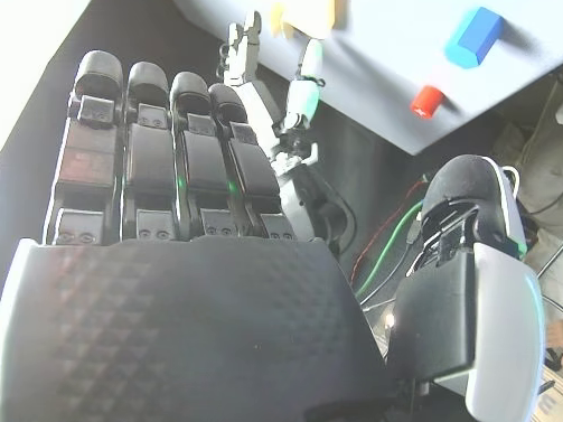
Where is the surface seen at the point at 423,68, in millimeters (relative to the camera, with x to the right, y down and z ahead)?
(171, -171, 424)

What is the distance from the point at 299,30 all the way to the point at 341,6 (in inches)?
5.46

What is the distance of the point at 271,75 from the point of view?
31.58 inches

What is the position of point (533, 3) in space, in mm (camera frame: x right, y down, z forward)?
(185, -152, 252)

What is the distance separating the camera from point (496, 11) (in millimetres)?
279

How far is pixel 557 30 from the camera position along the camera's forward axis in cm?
26.2

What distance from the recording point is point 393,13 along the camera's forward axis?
1.177ft

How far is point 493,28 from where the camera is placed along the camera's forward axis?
0.279 meters

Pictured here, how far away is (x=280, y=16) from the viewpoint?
19.80 inches

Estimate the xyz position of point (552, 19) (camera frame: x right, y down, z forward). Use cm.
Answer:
(20.1, -14.2, 25.5)

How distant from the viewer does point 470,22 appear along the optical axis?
27.9 centimetres

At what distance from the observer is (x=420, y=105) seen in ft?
1.512

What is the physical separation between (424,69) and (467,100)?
66mm

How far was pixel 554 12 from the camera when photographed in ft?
0.818
